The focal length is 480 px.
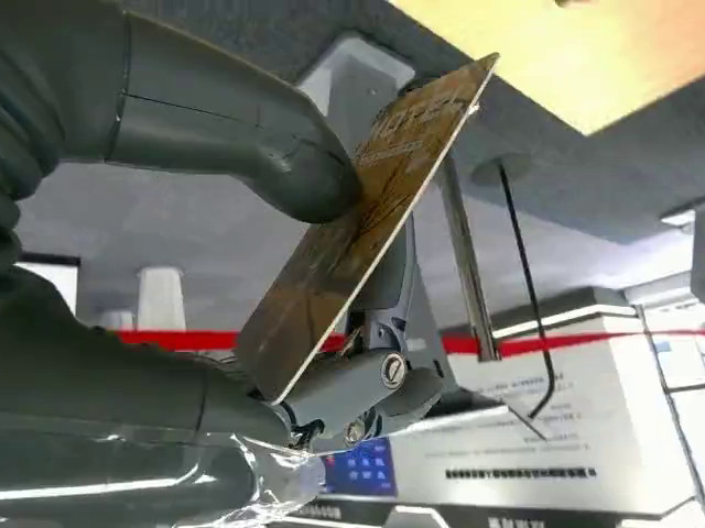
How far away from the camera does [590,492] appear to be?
4212 mm

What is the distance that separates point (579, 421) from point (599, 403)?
0.829 feet

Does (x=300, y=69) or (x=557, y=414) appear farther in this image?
(x=557, y=414)

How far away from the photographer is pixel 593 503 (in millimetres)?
4185

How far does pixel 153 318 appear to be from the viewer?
2646 mm

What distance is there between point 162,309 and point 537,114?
2.14m

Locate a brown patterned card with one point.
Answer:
(362,226)

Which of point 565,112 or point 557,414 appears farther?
point 557,414

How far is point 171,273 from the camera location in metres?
2.81

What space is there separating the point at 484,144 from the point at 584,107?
62.46 inches

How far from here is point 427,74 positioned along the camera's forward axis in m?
1.51

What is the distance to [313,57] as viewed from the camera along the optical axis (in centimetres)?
137.7

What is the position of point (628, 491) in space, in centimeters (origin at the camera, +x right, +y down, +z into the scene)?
(233.8, 193.2, 403.2)

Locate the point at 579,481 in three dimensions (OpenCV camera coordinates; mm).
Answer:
(2043, 1959, 4275)

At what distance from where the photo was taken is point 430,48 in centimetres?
141.3

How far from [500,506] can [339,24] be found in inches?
191.66

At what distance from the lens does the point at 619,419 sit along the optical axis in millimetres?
4145

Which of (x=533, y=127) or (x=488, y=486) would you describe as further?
(x=488, y=486)
